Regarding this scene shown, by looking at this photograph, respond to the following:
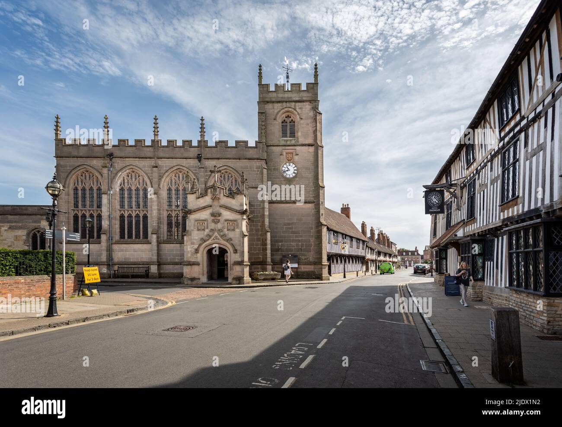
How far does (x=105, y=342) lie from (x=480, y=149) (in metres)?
16.9

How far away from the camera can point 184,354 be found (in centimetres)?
732

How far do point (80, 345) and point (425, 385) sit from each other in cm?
717

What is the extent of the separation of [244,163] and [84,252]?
15.6 m

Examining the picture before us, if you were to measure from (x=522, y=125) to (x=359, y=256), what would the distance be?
4606cm

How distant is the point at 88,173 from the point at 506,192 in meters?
31.3

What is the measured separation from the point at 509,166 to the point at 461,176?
9256 millimetres

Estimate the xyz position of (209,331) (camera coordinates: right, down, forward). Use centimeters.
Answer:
(-190, 312, 966)

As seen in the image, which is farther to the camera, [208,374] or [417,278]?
[417,278]

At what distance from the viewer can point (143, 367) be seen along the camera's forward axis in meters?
6.48

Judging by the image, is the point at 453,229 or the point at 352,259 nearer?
the point at 453,229

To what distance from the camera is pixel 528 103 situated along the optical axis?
1119 centimetres

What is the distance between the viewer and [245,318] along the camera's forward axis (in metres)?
11.9

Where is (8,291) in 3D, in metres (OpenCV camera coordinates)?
(-10.75, 3.08, 14.45)

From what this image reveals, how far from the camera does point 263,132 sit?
32.6m

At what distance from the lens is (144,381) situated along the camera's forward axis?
5711 mm

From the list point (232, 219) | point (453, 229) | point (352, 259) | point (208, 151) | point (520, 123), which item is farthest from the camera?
point (352, 259)

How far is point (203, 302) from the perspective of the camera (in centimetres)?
1650

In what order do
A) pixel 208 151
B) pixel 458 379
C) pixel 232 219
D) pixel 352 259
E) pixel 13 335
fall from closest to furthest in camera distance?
pixel 458 379
pixel 13 335
pixel 232 219
pixel 208 151
pixel 352 259

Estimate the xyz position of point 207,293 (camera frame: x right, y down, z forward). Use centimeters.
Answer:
(-423, 460, 2098)

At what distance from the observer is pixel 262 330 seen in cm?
981

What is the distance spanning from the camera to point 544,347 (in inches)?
312

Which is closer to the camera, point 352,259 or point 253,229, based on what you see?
point 253,229
